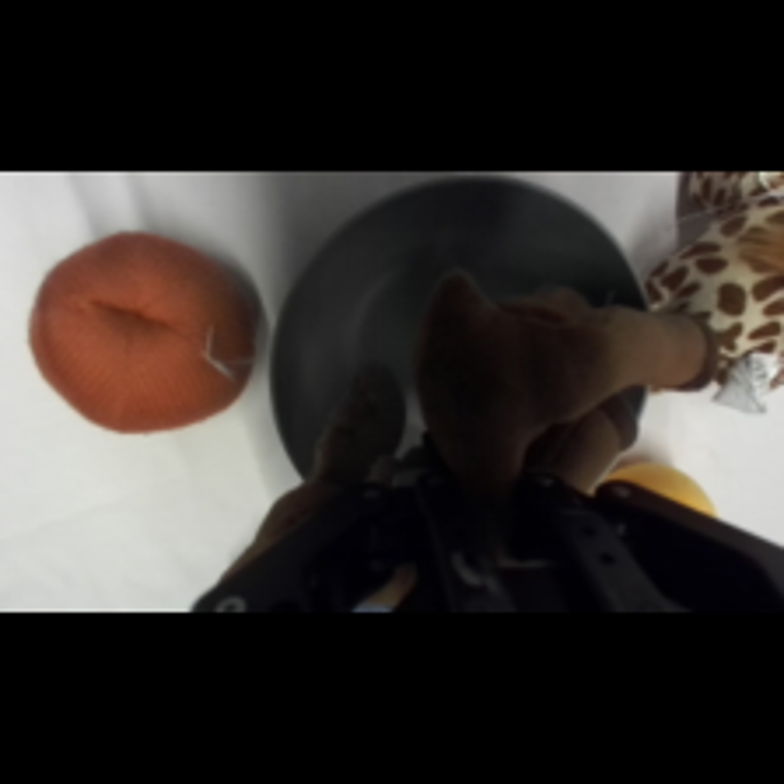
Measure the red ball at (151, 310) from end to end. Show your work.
True size ~ 8.2 cm
Edge pixels: (113, 427), (174, 244)
Size in the image = sqrt((174 - 113)**2 + (427 - 244)**2) = 193 px
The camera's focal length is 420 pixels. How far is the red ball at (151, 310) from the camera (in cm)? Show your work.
Depth = focal length * true size / size in the image = 420 * 8.2 / 193 = 17.8 cm
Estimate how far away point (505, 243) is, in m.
0.203
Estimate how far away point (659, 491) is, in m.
0.249
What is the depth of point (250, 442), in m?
0.252
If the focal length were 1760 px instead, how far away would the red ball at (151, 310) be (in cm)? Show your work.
Depth = focal length * true size / size in the image = 1760 * 8.2 / 193 = 74.8 cm
